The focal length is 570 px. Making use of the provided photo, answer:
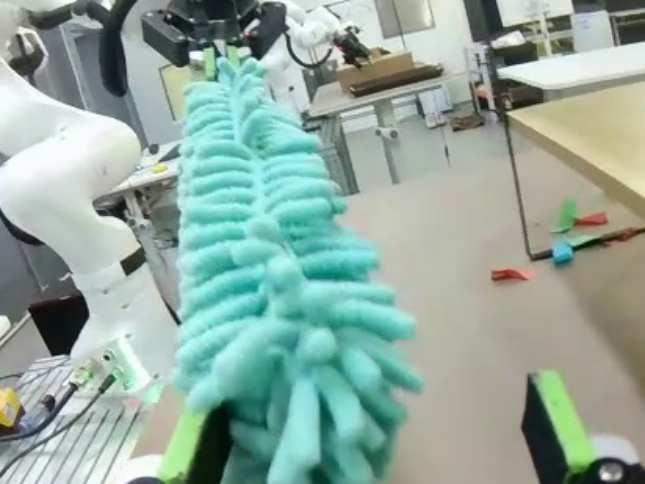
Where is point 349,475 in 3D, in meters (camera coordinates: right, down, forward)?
(0.006, 0.059, 0.135)

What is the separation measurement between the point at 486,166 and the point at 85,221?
2.099ft

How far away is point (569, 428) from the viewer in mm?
107

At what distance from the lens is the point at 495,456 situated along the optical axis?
0.340 metres

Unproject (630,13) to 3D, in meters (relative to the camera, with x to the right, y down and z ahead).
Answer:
(3.751, -2.806, 5.801)

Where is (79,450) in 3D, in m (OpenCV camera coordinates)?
(-0.347, 0.294, 0.713)

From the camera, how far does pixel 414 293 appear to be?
58.7 centimetres

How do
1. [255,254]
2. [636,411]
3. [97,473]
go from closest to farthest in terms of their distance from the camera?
[255,254] < [636,411] < [97,473]

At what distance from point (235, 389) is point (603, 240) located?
53.6 cm

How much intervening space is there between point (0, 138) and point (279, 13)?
1.576ft

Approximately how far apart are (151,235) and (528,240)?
200.1 centimetres

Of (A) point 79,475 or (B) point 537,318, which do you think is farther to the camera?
(A) point 79,475

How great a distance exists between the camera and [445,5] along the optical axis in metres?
5.847

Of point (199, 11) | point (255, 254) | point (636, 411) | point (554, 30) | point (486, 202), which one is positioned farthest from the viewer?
point (554, 30)

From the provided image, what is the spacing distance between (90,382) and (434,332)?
55.0 centimetres

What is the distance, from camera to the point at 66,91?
15.654 feet

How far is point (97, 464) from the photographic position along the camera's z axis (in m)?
0.671

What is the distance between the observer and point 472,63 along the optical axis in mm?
5765

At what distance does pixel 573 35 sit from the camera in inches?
187.29

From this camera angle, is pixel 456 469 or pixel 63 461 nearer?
pixel 456 469

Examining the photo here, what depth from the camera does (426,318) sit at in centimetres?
53.1

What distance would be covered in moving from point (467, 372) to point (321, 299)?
31.8 centimetres

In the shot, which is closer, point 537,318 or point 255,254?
point 255,254
